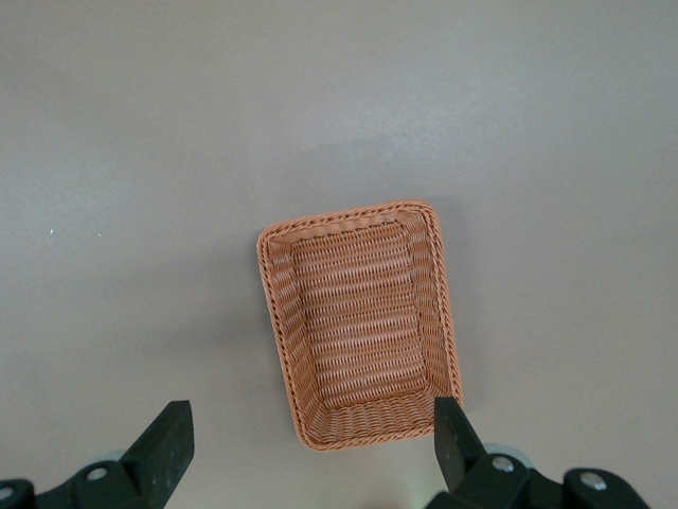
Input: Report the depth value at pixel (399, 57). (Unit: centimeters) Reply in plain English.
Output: From the lens, pixel (399, 57) is about 55.5 cm away.
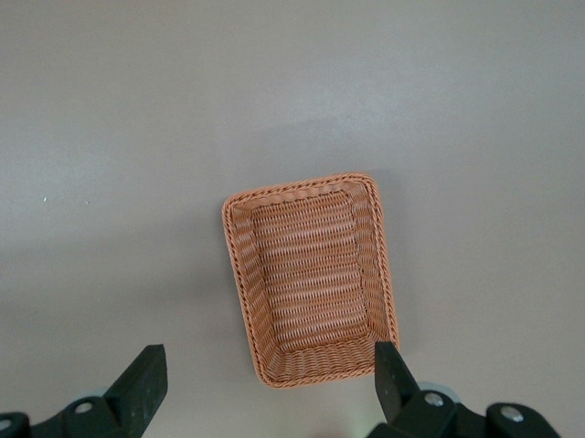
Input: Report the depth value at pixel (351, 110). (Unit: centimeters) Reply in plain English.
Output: From the lens, pixel (351, 110) is about 57.3 cm away.
